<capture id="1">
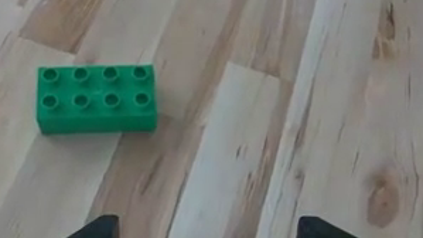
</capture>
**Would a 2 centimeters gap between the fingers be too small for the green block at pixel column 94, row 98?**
yes

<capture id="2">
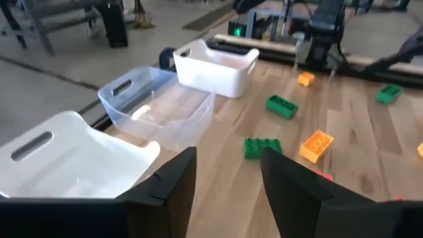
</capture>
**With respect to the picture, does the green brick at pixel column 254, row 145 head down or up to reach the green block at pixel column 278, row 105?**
up

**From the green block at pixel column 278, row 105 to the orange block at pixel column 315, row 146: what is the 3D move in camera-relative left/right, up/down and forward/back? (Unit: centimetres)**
3.3 to the right / 7.8 down / 9.8 back

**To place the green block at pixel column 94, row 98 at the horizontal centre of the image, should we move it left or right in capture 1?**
right

